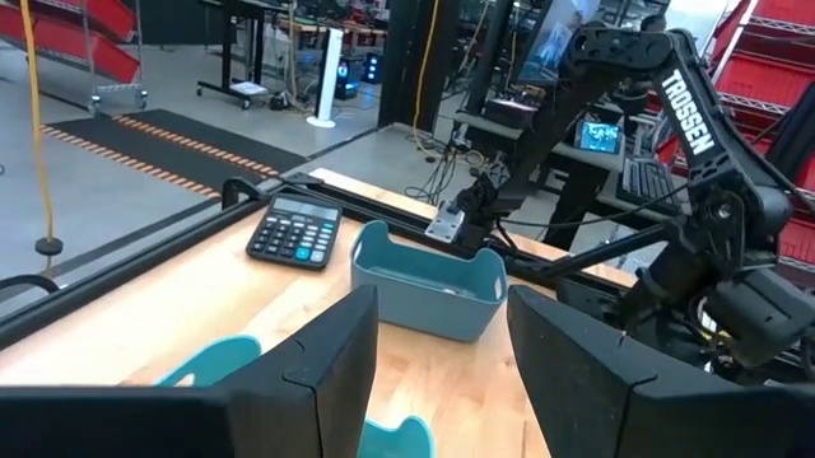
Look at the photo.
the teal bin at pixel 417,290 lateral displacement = 4 millimeters left
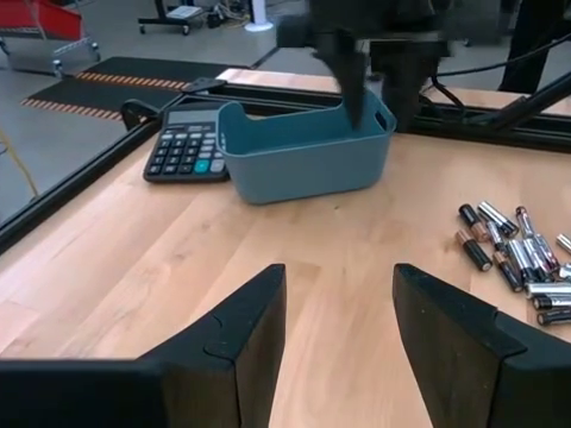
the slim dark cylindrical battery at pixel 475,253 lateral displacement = 153 millimeters right
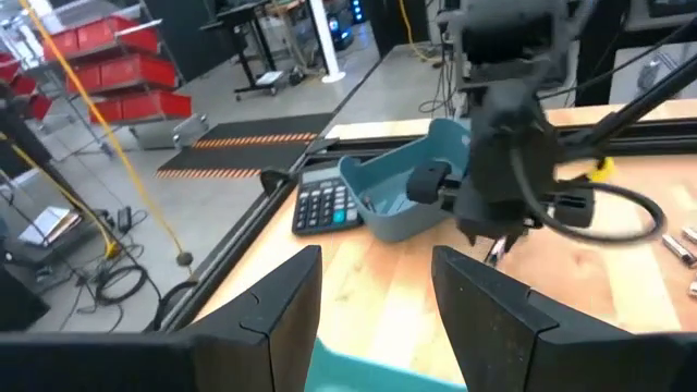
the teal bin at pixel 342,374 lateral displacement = 19 millimeters left
